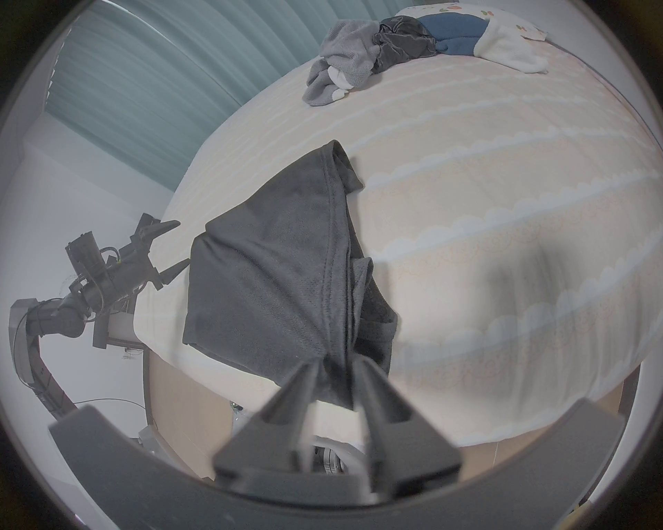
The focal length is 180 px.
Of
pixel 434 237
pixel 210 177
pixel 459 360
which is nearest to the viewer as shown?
pixel 459 360

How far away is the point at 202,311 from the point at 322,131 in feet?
1.079

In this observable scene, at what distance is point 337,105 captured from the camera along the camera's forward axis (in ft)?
0.825

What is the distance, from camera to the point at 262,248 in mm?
201

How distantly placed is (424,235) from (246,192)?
0.955ft

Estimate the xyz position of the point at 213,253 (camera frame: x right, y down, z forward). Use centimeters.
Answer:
(-19.1, -2.0, 25.7)

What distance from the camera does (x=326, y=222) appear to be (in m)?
0.175

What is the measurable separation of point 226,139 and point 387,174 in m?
0.778

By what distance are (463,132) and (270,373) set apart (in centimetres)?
30.9

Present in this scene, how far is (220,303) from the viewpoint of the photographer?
0.212m

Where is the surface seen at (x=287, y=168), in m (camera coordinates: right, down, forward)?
(-0.057, -0.126, 0.213)

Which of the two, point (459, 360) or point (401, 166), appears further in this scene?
point (401, 166)

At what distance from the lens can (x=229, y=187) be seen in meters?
0.338

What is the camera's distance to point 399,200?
0.144m

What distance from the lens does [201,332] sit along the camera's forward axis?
0.692 ft

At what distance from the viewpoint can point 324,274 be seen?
6.12 inches

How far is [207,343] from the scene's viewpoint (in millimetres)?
199

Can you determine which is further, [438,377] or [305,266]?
[305,266]

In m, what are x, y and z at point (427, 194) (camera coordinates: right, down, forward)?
(0.081, -0.060, 0.134)

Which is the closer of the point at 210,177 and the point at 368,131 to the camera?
the point at 368,131

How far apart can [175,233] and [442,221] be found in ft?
2.295

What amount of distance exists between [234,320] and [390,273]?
17.9 centimetres

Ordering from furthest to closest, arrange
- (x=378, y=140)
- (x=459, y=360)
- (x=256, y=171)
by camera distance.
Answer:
(x=256, y=171) > (x=378, y=140) > (x=459, y=360)
